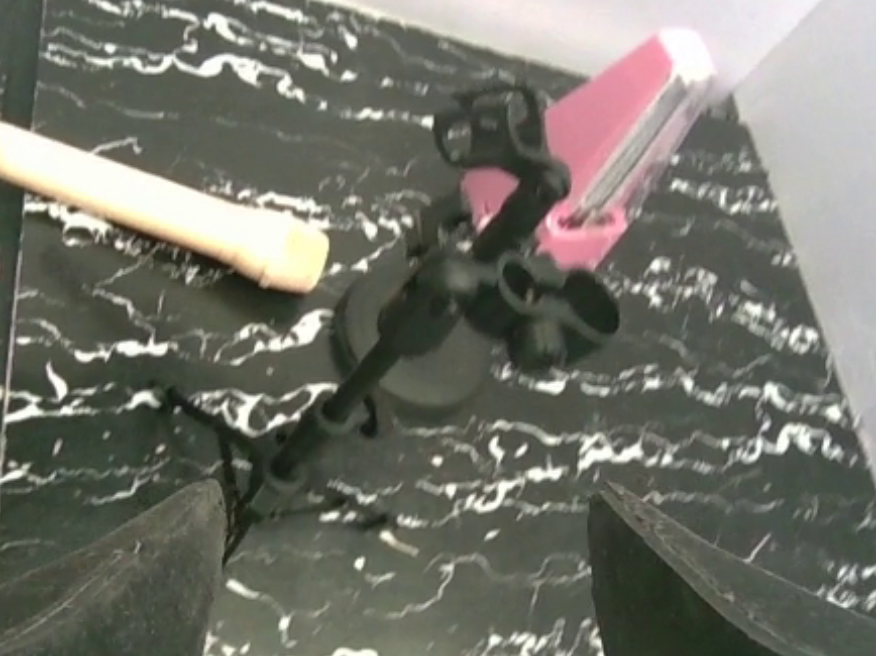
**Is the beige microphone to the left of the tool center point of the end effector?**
yep

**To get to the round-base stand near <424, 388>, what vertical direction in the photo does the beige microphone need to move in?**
down

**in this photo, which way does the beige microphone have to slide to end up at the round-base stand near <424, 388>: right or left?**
right

